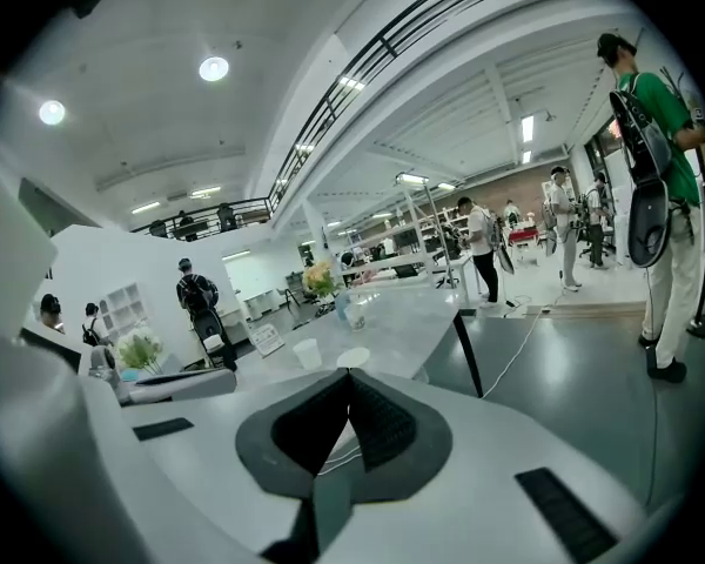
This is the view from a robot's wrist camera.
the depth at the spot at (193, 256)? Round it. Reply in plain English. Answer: The spot at (193, 256) has a depth from the camera of 273 cm.
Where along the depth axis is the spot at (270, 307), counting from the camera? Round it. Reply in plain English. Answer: The z-distance from the camera to the spot at (270, 307) is 512 cm.
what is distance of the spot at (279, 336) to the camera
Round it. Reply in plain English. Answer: The spot at (279, 336) sits 73 cm from the camera.
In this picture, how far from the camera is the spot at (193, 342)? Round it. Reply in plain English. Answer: The spot at (193, 342) sits 243 cm from the camera.
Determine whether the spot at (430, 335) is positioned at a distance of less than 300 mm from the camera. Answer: nope
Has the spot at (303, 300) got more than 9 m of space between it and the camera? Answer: nope
